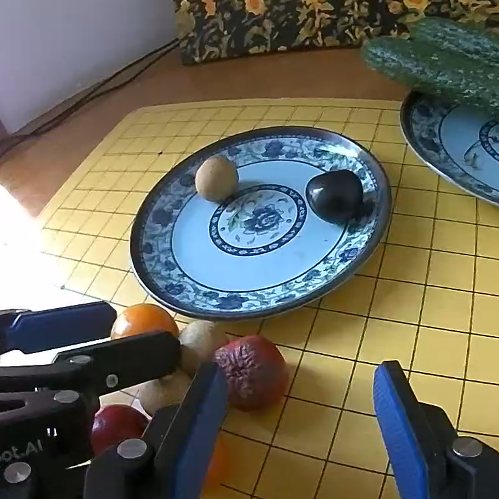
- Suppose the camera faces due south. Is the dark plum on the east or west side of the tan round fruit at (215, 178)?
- West
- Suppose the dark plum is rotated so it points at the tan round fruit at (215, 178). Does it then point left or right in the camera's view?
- Left
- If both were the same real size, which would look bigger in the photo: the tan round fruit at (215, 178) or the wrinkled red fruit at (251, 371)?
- The wrinkled red fruit
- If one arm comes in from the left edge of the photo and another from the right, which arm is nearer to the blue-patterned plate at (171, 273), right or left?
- Left
